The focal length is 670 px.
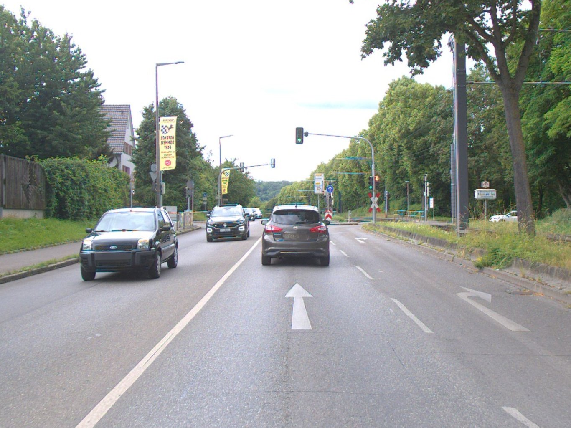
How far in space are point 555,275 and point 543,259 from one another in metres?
1.08

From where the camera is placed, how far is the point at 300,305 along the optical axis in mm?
10248

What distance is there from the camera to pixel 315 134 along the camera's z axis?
144ft

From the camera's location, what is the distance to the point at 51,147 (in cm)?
3801

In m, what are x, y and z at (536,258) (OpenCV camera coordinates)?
(5.37, 0.90, 14.28)

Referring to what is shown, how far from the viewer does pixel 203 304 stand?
34.4 feet

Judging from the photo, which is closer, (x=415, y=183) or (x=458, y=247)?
(x=458, y=247)

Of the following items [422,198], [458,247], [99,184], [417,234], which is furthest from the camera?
[422,198]

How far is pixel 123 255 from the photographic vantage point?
49.1 ft

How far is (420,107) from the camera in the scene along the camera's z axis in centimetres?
7172

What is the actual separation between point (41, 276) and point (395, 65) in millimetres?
10741

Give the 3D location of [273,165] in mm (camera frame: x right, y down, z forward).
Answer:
(-1231, -4965, 72245)

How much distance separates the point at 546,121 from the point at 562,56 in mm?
4146

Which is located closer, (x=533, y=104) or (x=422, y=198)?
(x=533, y=104)

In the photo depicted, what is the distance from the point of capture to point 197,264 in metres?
18.1

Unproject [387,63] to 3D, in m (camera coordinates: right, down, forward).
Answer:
(2.85, -4.03, 18.80)

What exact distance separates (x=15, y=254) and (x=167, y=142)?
27.1 m

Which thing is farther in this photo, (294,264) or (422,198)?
(422,198)

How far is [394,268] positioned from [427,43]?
5.30m

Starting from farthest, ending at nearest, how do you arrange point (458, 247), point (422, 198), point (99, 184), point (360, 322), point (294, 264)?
1. point (422, 198)
2. point (99, 184)
3. point (458, 247)
4. point (294, 264)
5. point (360, 322)

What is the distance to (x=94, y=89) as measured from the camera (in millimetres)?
39377

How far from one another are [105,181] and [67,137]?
3.48m

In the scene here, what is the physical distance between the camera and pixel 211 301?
35.3 ft
